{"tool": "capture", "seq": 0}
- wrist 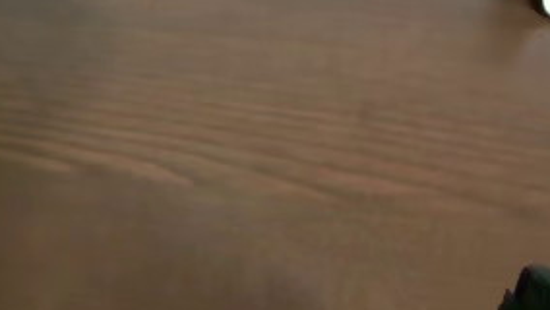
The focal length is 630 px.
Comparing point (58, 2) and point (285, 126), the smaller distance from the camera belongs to point (285, 126).
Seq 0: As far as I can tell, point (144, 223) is 30.9 cm from the camera.
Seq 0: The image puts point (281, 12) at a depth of 46.4 cm.
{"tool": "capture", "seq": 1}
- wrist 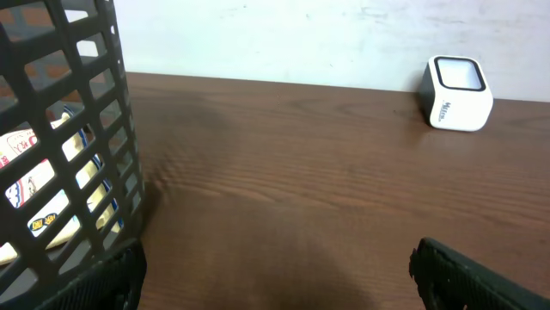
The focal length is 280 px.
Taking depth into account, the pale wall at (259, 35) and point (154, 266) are 46.2 cm apart.
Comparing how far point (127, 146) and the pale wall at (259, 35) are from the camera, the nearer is point (127, 146).
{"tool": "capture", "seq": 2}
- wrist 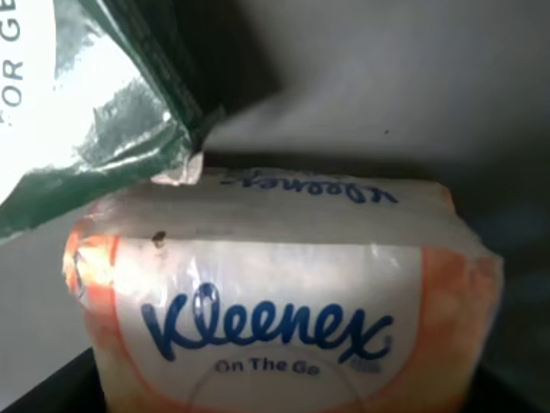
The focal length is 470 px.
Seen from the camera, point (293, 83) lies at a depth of 7.0 cm.
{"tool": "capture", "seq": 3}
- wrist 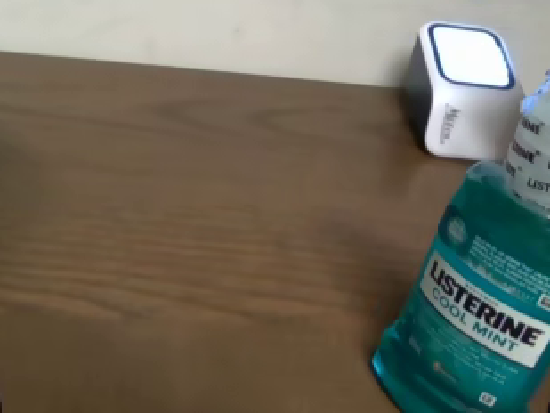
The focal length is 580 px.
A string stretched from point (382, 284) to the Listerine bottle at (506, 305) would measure 14.7 cm.
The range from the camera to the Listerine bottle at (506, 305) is 22.9 cm.
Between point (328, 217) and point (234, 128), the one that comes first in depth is point (328, 217).
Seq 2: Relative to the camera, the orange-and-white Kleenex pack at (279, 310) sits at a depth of 5.6 cm.
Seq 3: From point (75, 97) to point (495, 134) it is 37.4 cm.
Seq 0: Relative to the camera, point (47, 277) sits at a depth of 28.0 cm.
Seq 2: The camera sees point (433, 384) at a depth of 6.1 cm.
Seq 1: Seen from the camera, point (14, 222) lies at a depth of 13.1 cm.
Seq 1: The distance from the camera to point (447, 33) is 51.2 cm.
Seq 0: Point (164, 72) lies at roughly 39.7 cm from the camera.
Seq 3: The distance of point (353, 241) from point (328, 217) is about 2.9 cm.
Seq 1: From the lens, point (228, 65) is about 60.4 cm away.
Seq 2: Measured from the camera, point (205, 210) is 6.0 cm away.
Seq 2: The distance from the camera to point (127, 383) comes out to 6.2 cm.
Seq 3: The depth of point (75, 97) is 51.5 cm.
